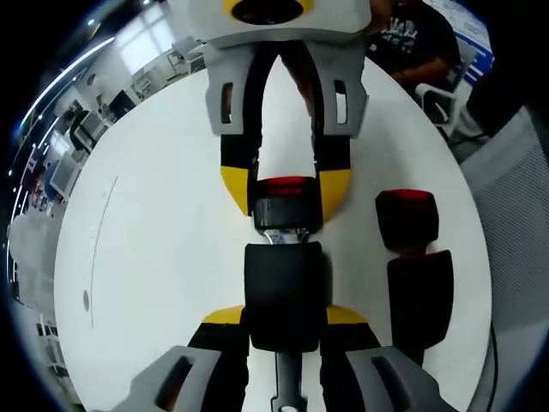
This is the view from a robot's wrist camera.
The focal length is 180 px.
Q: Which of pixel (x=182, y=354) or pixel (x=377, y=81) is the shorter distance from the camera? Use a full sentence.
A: Of pixel (x=182, y=354) and pixel (x=377, y=81), the camera is closer to pixel (x=182, y=354).
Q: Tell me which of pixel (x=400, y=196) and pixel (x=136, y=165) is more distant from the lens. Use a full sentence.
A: Between pixel (x=400, y=196) and pixel (x=136, y=165), the greater distance from the camera belongs to pixel (x=136, y=165).
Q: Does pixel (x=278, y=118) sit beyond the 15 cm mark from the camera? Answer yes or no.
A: yes
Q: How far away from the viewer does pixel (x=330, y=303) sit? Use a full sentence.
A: Pixel (x=330, y=303) has a depth from the camera of 12.1 cm.
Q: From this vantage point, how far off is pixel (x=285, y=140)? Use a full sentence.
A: Pixel (x=285, y=140) has a depth from the camera of 18.8 cm.
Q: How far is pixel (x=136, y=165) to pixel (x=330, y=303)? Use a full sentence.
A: The 3D distance between pixel (x=136, y=165) and pixel (x=330, y=303) comes to 33.8 cm.
